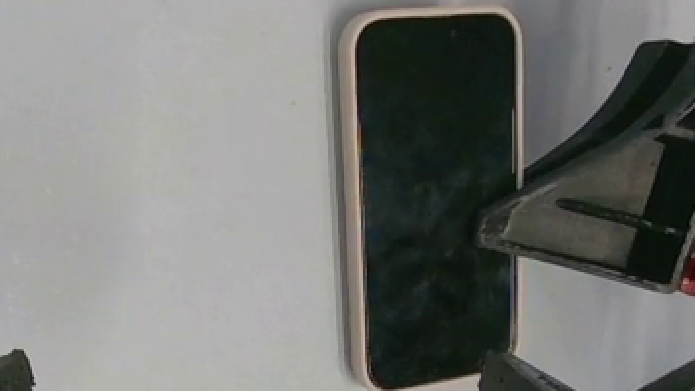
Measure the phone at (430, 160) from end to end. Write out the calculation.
Actual size: about 15.2 cm
Edges: (430, 8), (430, 384)
Size in pixels = 384 - 8 = 376 px
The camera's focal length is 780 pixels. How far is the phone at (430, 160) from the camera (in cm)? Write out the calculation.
Depth = focal length * actual size / size in pixels = 780 * 15.2 / 376 = 31.5 cm
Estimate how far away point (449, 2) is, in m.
0.33
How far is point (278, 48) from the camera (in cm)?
27.1
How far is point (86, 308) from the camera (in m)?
0.24
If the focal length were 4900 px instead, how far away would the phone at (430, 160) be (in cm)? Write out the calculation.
Depth = focal length * actual size / size in pixels = 4900 * 15.2 / 376 = 198.1 cm
